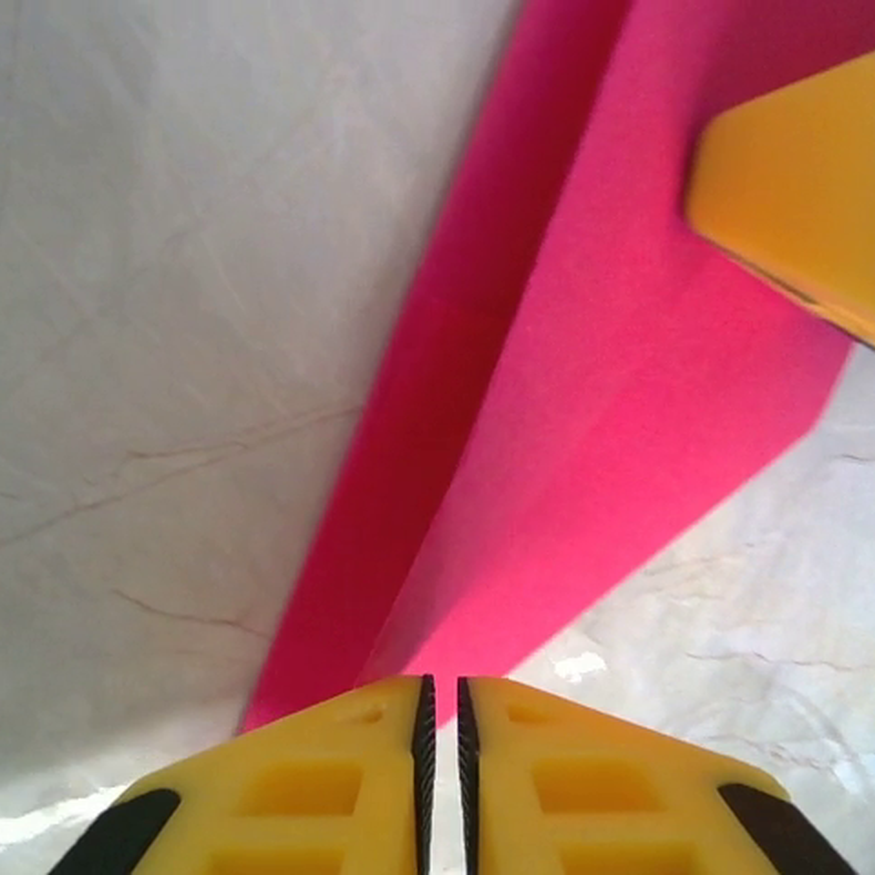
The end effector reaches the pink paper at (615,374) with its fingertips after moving three centimetres right, three centimetres up and three centimetres forward.
